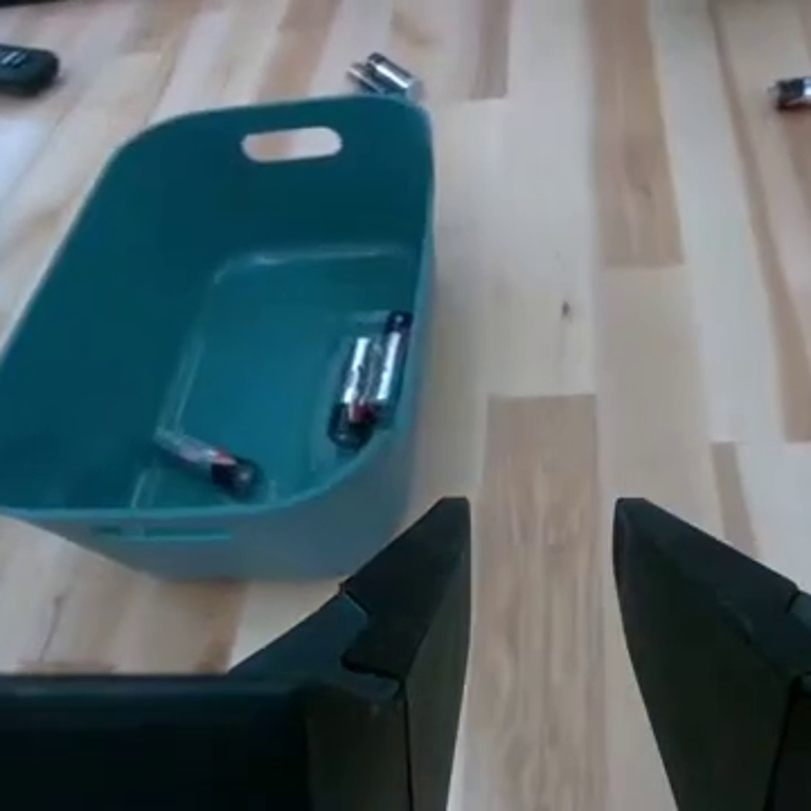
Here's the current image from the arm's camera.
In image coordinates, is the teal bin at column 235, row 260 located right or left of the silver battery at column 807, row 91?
Left.
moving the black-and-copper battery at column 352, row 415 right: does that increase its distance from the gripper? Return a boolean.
False
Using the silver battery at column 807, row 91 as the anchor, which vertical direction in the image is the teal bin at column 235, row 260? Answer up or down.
Down.
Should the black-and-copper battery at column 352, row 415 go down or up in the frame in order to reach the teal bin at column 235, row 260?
Up.
